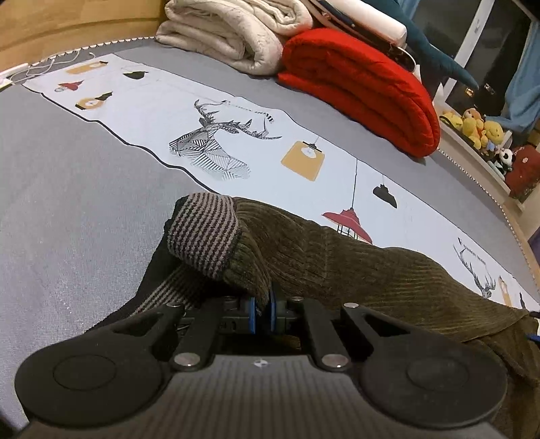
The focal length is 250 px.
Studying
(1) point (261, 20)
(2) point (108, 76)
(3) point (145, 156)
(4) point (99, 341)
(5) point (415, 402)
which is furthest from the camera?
(1) point (261, 20)

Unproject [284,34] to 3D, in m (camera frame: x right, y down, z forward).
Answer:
(0.071, -0.622, 0.633)

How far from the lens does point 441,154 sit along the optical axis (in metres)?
1.019

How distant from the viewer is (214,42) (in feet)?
2.195

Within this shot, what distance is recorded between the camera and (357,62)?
0.571m

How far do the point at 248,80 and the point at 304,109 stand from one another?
0.636 ft

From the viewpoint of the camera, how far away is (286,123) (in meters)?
0.487

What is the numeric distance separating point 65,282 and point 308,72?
2.624ft

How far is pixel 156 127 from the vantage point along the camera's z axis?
330mm

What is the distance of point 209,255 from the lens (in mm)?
117

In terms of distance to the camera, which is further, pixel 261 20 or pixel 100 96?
pixel 261 20

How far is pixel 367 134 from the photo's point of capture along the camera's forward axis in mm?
665

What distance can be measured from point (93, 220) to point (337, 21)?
2.911 ft

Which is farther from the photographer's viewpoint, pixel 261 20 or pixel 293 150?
pixel 261 20

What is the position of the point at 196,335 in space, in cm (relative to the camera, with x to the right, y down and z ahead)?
(-2.1, 3.4, 7.3)

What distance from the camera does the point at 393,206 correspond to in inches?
16.36

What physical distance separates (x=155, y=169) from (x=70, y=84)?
374mm

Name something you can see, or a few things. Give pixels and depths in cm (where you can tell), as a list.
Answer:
- grey cover (68,202): 19.9 cm
- white printed strip (219,142): 35.3 cm
- cream blanket (233,30): 62.6 cm
- folded red blanket (365,88): 62.4 cm
- striped ribbed waistband (204,232)
